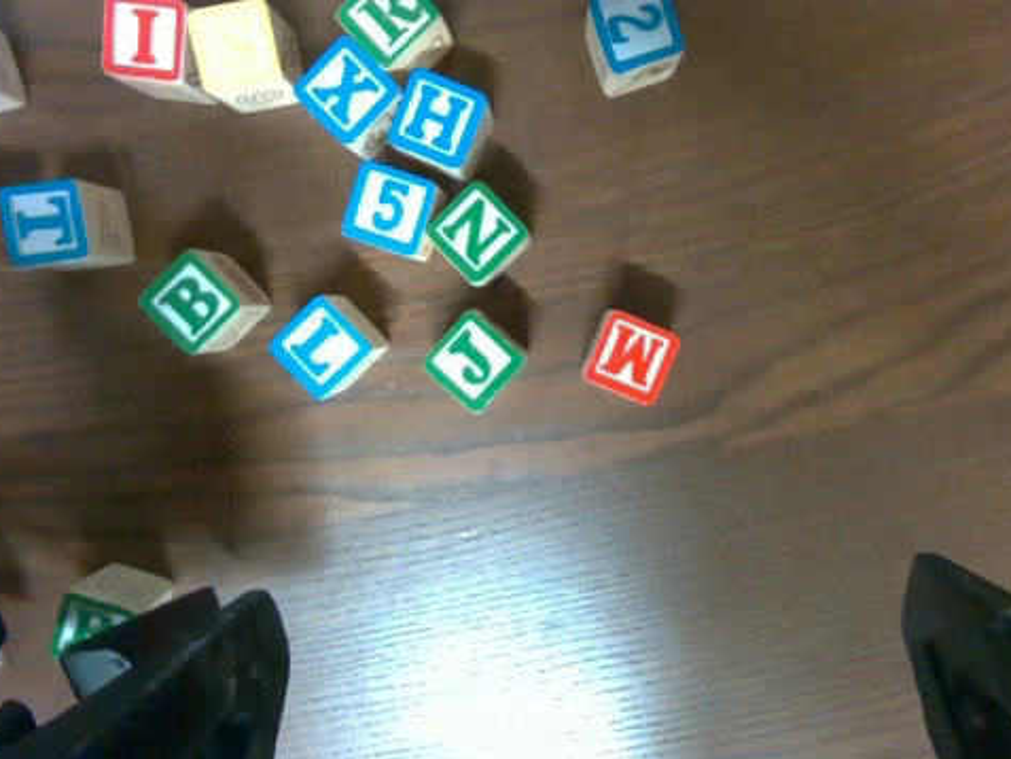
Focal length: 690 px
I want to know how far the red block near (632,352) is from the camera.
10.7 in
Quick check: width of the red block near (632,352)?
1.3 in
